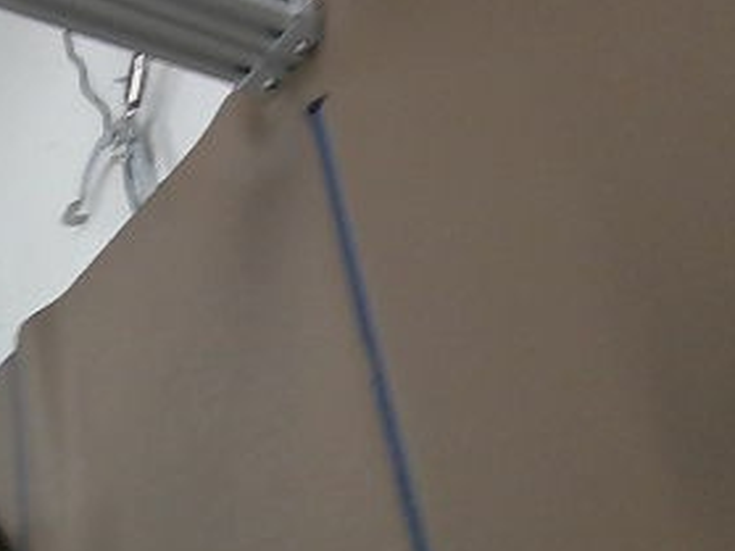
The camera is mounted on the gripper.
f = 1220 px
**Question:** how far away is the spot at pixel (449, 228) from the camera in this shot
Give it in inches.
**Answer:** 23.1 inches.

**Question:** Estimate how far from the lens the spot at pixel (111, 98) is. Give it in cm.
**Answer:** 103.3 centimeters.

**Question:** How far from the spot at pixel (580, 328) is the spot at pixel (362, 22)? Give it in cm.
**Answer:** 24.2 centimeters.

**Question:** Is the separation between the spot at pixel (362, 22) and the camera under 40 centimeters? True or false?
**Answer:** False.

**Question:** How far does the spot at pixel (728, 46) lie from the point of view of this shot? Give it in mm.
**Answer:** 485 millimeters.

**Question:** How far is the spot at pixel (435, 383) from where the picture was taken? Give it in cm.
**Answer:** 57.6 centimeters.

